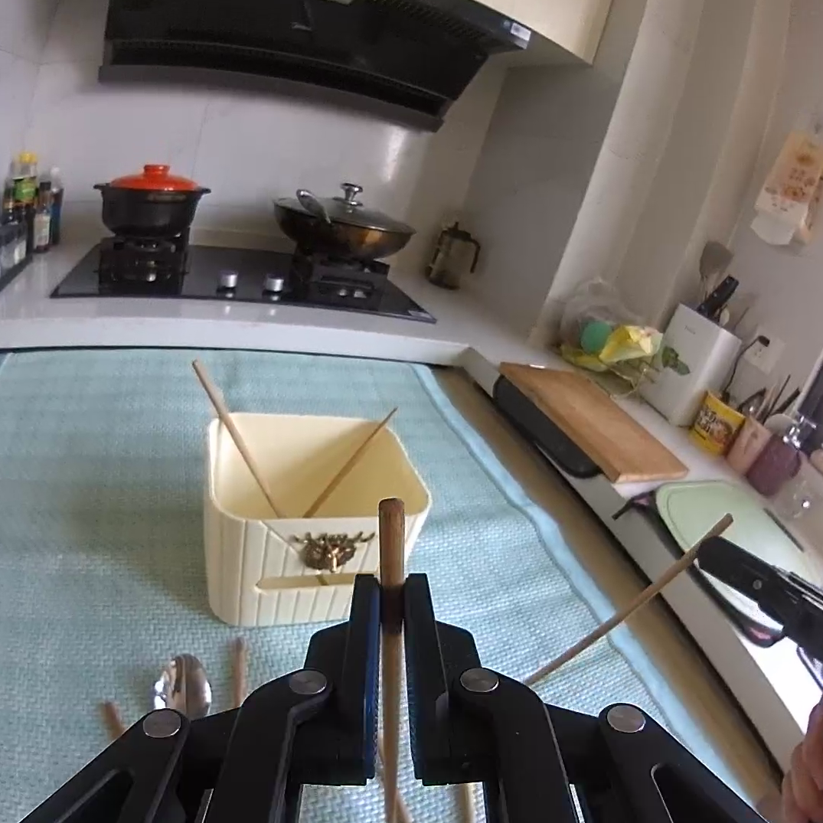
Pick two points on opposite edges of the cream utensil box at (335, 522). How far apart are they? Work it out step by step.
Physical size ≈ 15.5 cm
Edge pixels: (204, 517), (422, 526)
Size in the image = sqrt((422 - 204)^2 + (526 - 517)^2) = 218 px
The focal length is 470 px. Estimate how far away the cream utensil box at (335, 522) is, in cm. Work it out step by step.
Depth = focal length * physical size / size in the image = 470 * 15.5 / 218 = 33.4 cm
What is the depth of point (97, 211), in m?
0.919
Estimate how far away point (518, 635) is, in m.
0.434
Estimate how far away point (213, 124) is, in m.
0.902
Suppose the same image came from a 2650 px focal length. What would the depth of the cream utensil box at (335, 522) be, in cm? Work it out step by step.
Depth = focal length * physical size / size in the image = 2650 * 15.5 / 218 = 188.4 cm
